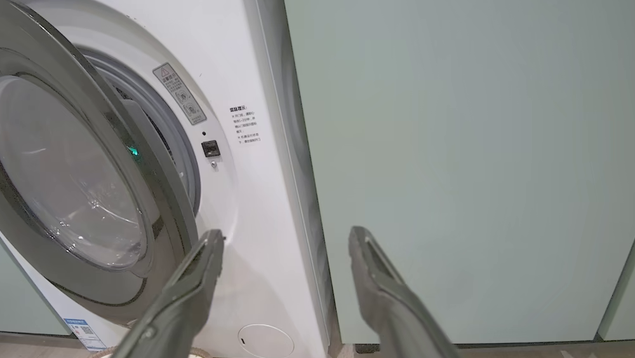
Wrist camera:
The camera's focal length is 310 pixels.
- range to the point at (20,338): 811mm.
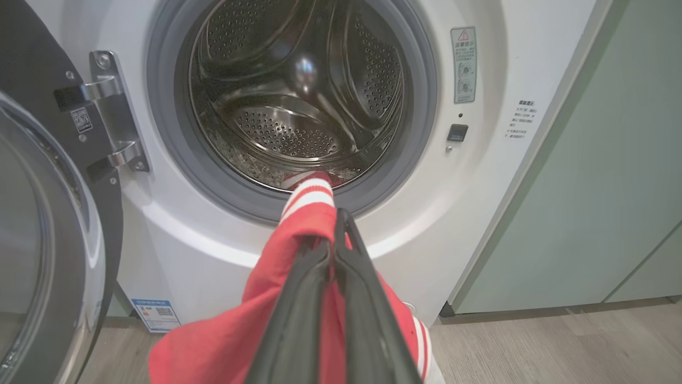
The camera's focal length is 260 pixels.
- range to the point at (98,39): 247mm.
